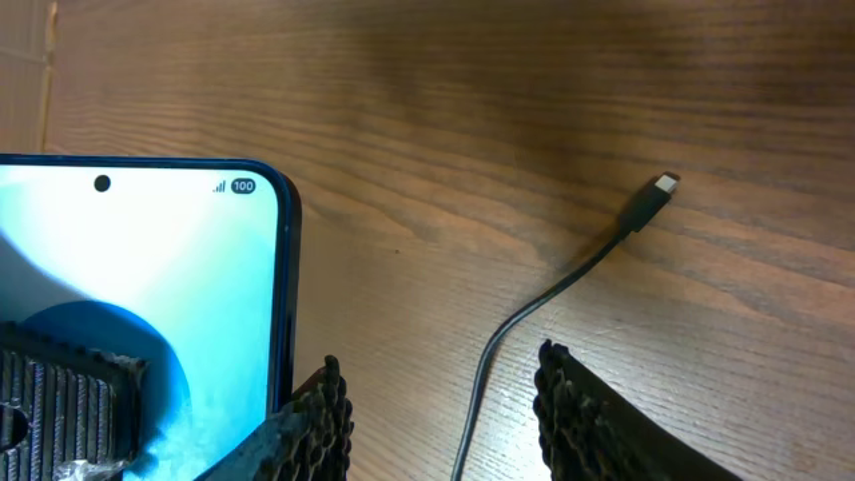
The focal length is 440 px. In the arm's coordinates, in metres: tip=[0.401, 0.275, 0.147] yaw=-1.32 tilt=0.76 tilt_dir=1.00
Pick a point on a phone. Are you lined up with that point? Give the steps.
Phone: pixel (134, 294)
Spot straight below the gripper: (585, 333)
Gap right in the image: about -0.040 m
Gap up in the image: about 0.022 m
Image right, in the arm's axes = (cos(yaw), sin(yaw)) = (cos(-1.32), sin(-1.32)) = (0.248, -0.969)
Image up, in the arm's axes = (-sin(yaw), cos(yaw)) = (0.969, 0.248)
Move = gap right * image right + gap up * image up = -0.040 * (0.248, -0.969) + 0.022 * (0.969, 0.248) = (0.011, 0.044) m
Goal = tip + move = (0.401, 0.275) + (0.011, 0.044) = (0.412, 0.319) m
Length of the move = sqrt(0.011^2 + 0.044^2) = 0.045 m
Lined up (within 0.02 m)? 0.045 >= 0.02, so no
